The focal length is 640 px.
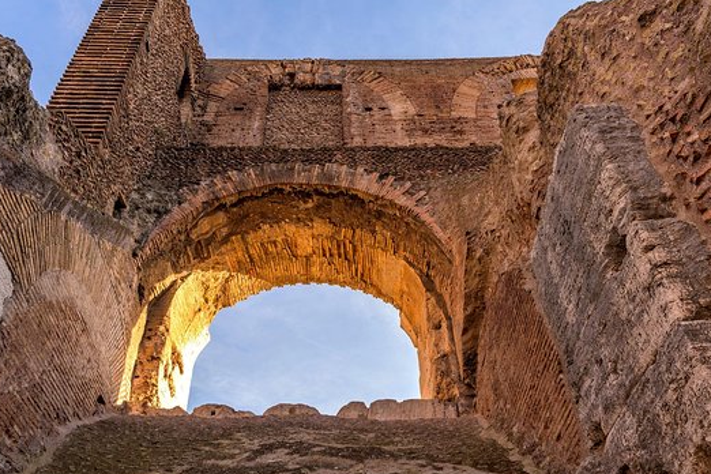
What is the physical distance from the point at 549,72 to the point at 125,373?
4809mm

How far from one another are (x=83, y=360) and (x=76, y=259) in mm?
777

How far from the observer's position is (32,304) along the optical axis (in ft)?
13.2

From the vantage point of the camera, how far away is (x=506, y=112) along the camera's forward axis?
16.7 ft

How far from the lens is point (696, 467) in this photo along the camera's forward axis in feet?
6.06

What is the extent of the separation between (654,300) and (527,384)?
5.59ft

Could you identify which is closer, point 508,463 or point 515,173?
point 508,463

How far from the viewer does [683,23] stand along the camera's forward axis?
2795mm

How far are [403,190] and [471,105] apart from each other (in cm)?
357

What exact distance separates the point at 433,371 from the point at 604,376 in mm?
5291

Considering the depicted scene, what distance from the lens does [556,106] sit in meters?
3.99

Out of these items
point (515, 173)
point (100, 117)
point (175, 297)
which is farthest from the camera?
point (175, 297)

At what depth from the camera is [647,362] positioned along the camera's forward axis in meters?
2.26

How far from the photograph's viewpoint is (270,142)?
31.1 feet

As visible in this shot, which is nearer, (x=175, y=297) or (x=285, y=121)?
(x=175, y=297)

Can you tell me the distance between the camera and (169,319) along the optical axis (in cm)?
827

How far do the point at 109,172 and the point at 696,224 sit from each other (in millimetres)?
5468

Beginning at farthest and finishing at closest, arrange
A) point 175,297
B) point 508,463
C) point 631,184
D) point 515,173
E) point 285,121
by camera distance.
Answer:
point 285,121
point 175,297
point 515,173
point 508,463
point 631,184

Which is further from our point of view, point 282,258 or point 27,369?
point 282,258

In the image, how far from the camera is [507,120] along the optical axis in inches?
195

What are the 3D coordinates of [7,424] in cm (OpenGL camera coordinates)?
(-190, -102, -350)

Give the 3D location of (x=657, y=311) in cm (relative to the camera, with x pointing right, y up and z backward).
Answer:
(106, -26, -221)

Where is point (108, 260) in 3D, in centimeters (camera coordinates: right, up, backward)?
(-215, -21, -559)
